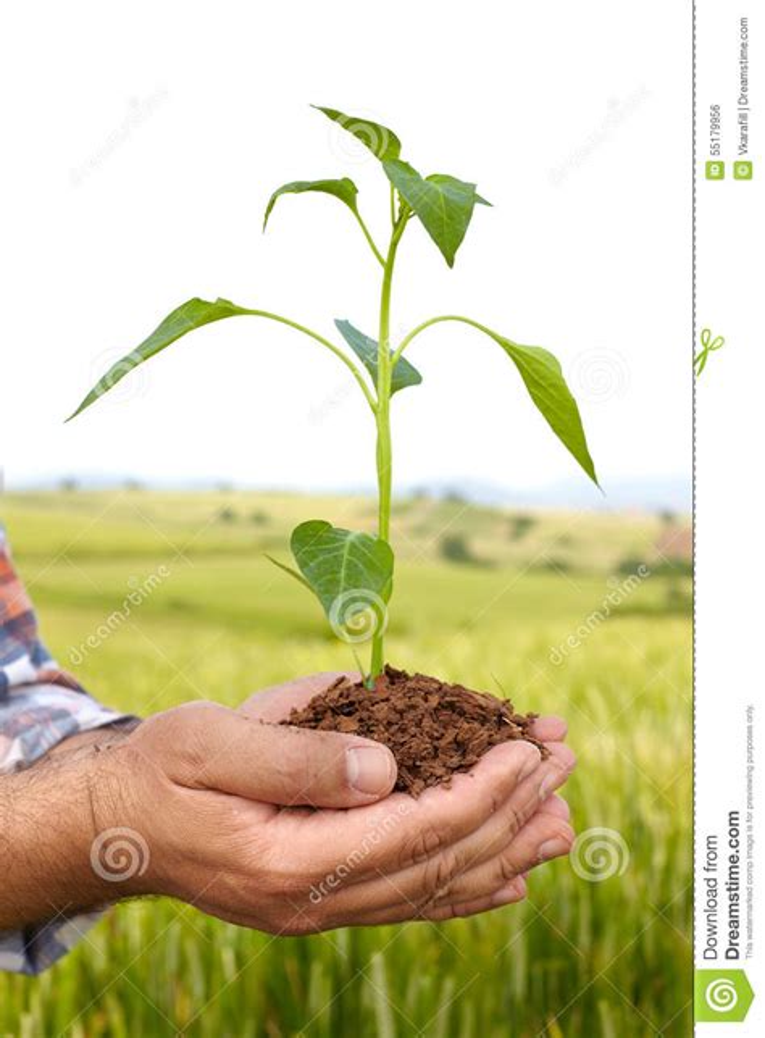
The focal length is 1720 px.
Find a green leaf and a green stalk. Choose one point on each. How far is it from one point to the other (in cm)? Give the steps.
Green leaf: at (162, 341), depth ≈ 62.1 cm
Green stalk: at (386, 422), depth ≈ 64.0 cm
Difference across the image ≈ 8.6 cm
Depth difference = 64.0 - 62.1 = 1.9 cm
Straight-line distance = √(difference across the image² + depth difference²) = √(8.6² + 1.9²) = 8.8 cm
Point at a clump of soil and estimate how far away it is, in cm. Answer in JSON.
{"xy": [418, 722], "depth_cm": 64.2}
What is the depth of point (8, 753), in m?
0.744
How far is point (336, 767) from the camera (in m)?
0.608
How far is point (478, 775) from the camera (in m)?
0.635
